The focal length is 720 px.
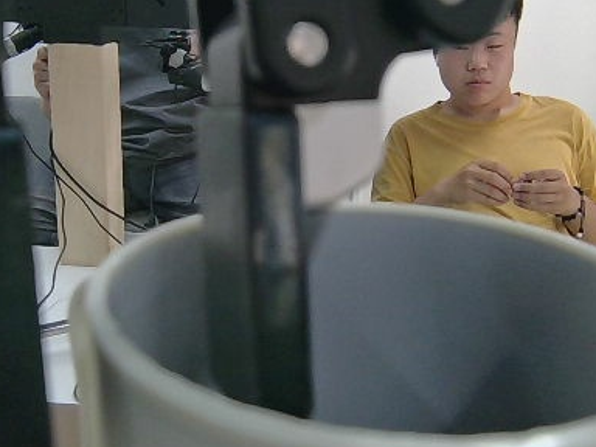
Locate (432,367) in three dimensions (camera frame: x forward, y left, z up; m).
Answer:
(0.149, -0.027, -0.029)

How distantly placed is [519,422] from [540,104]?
161.0cm

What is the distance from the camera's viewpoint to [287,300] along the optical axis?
0.088 m

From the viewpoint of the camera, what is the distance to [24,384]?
0.379ft

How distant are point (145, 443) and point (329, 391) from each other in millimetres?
73

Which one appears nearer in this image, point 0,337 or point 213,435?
point 213,435

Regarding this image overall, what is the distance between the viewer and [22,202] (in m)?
0.109

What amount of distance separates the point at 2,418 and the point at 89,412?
2.8cm

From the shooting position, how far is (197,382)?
0.132 meters

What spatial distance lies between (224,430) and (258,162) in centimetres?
5.1

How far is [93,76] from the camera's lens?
1197mm

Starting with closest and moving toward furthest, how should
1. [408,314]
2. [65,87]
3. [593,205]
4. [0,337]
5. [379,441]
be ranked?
[379,441], [0,337], [408,314], [65,87], [593,205]

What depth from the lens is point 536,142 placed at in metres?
1.600

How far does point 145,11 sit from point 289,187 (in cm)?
110.8

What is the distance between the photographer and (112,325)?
0.315ft

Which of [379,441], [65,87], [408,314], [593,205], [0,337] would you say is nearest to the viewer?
[379,441]

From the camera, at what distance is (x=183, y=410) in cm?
8.0

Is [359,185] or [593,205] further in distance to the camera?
[593,205]

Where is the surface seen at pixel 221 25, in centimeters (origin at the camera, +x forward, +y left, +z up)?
(12.0, 1.3, 3.3)

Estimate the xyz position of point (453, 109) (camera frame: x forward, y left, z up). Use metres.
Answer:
(1.646, -0.358, 0.263)

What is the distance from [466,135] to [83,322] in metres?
1.590

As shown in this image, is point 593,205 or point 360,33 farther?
point 593,205

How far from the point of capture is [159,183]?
5.291 feet
